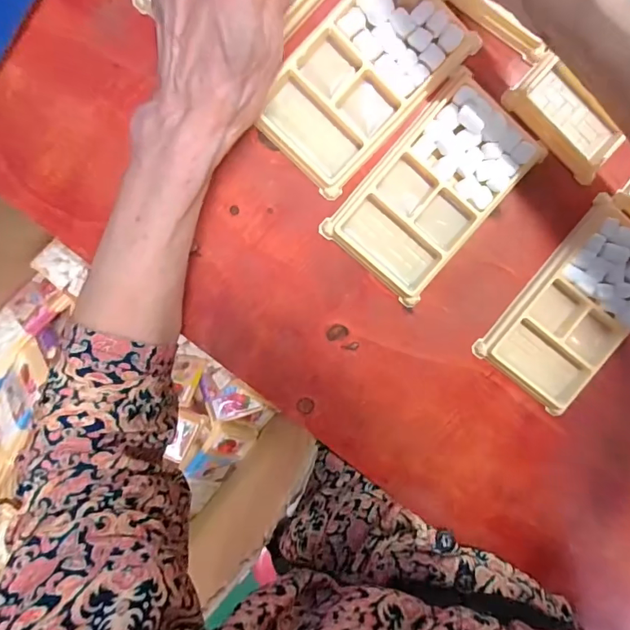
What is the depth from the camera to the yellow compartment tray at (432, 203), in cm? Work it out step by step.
Opposite edges: (505, 112), (366, 267)
Physical size parallel to the image plane ≈ 13.4 cm
Size in pixels = √((505 − 366)² + (267 − 112)²) = 208 px
Focal length ≈ 440 px
Distance from the camera = focal length × physical size / size in pixels = 440 × 13.4 / 208 = 28.3 cm
